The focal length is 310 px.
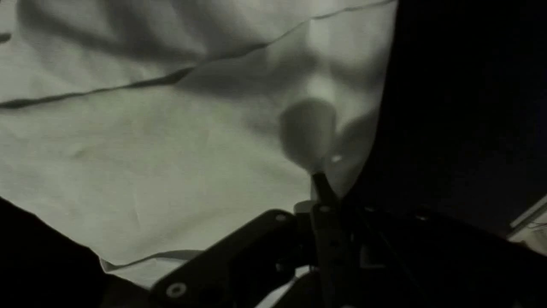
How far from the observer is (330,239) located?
0.328 feet

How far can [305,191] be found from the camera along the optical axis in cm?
17.9

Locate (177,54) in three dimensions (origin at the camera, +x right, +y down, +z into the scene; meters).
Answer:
(-0.041, -0.043, 0.132)

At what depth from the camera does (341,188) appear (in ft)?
0.548

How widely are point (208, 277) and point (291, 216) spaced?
0.043 meters

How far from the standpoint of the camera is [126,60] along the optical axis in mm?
133

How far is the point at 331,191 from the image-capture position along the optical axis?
15.0cm

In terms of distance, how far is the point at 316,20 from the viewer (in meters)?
0.124

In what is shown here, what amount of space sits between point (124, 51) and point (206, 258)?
9.2 centimetres

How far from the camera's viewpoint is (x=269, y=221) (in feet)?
0.386

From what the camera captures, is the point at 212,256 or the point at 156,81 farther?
the point at 156,81

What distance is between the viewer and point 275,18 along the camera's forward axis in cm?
12.3

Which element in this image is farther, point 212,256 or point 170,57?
point 170,57

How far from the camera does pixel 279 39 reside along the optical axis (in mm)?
128

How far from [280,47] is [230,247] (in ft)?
0.268

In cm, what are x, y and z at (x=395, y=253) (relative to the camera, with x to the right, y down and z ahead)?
(3.6, 2.9, 9.3)

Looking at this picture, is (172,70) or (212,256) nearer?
(212,256)

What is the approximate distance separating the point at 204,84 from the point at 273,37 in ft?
0.124

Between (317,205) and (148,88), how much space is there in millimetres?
92

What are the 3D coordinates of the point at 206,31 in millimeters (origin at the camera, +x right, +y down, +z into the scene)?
(-27, -49, 124)

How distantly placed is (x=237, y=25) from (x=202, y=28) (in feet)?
0.045
